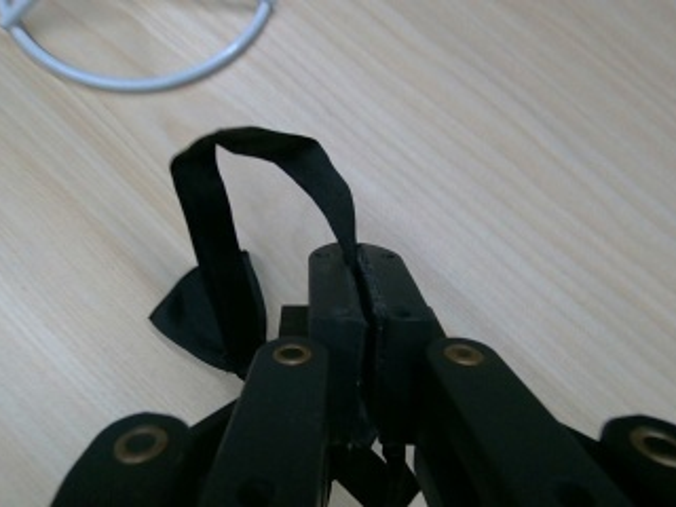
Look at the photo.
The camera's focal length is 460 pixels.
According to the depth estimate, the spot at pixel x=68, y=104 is 20.3 centimeters from the camera.
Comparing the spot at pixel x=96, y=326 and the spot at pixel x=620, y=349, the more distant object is the spot at pixel x=620, y=349.
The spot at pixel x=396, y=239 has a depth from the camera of 20.9 centimeters.
